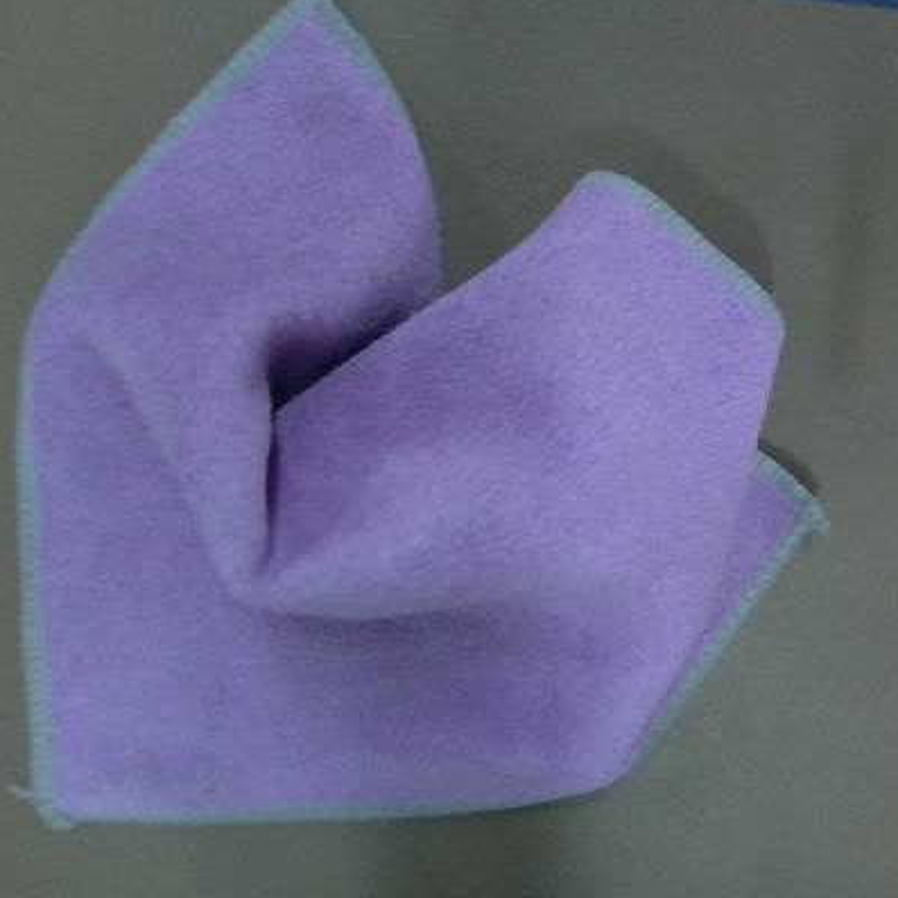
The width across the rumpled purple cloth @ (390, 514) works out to 0.176 m.
